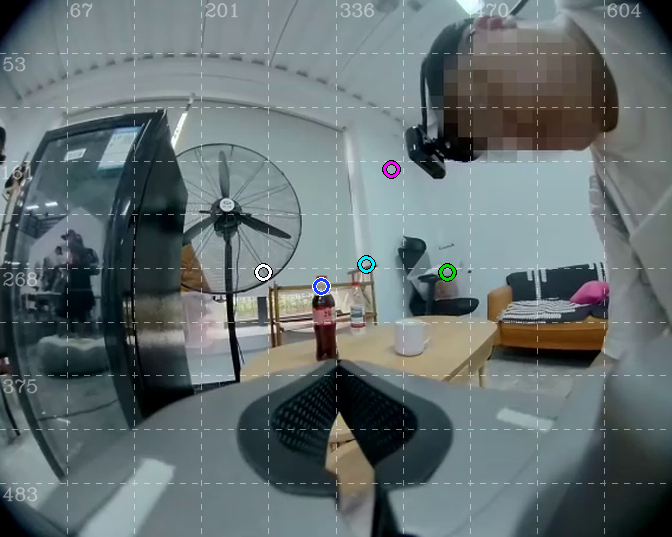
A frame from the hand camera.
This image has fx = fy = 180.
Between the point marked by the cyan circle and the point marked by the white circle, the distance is 1.057 metres.
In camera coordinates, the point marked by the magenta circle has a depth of 1.911 metres.
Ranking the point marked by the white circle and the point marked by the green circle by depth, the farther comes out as the point marked by the green circle.
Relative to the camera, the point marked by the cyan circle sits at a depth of 1.655 metres.
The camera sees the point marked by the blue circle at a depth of 0.458 metres.
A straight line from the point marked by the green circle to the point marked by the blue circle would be 1.360 metres long.
